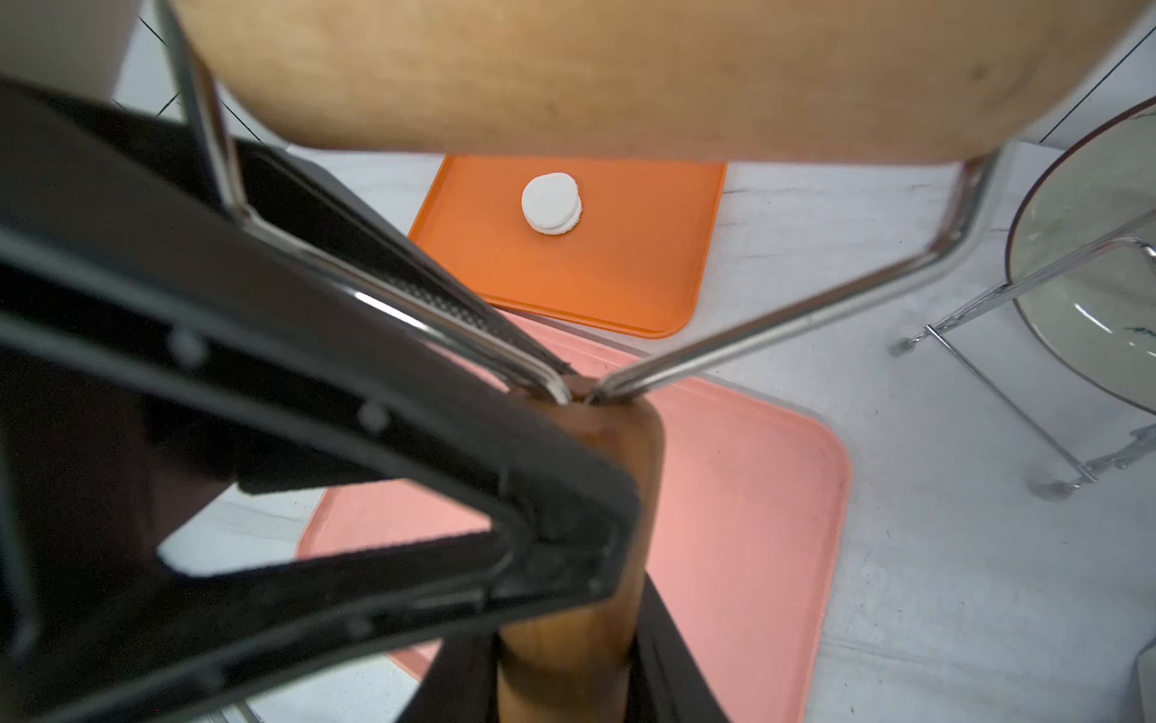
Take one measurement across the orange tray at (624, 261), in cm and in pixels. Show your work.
True size ≈ 32.3 cm
Opposite edges: (425, 198), (708, 255)
Apparent size = √((708 - 425)² + (255 - 198)²) = 289 px
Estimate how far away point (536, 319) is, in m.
0.39
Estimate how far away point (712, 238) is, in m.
0.38
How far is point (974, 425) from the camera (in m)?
0.29
